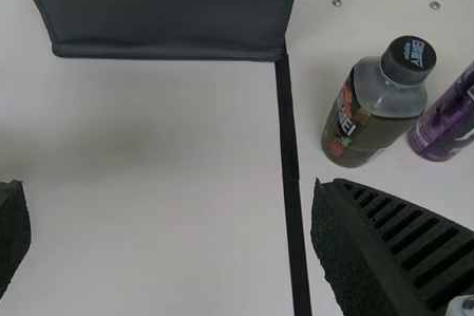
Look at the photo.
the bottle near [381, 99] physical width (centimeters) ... 7
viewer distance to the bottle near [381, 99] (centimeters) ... 37
